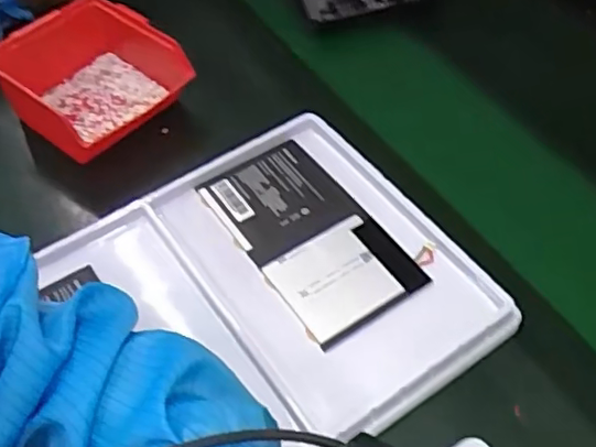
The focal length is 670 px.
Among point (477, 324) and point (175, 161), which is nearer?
point (477, 324)

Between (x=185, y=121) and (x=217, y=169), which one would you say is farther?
(x=185, y=121)

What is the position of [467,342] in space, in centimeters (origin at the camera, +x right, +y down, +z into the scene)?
(10.9, 7.6, 42.1)

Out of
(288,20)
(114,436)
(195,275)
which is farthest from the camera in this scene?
(288,20)

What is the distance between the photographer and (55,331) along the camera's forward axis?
32.3cm

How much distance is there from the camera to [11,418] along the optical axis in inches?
11.75

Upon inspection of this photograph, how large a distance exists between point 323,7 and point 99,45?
0.220 m

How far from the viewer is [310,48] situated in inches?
27.16

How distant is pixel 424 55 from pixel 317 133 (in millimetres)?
165

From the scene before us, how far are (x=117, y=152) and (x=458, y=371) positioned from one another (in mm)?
364

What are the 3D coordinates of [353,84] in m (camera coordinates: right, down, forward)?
(0.056, -0.141, 0.682)

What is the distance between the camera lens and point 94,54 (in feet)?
2.107

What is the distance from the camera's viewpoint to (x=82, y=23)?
63.0 cm

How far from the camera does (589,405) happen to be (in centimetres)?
41.0

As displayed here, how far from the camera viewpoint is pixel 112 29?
617 millimetres

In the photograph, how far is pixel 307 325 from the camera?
0.445 m

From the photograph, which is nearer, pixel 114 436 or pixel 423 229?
pixel 114 436

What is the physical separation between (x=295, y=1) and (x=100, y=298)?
1.457 feet

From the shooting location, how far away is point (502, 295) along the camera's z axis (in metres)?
0.436

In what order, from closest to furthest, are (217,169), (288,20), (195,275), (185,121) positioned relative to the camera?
(195,275) < (217,169) < (185,121) < (288,20)

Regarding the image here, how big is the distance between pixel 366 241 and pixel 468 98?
0.719 ft

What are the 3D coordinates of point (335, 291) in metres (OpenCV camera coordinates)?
(0.026, 0.047, 0.462)

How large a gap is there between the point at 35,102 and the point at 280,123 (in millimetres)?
192
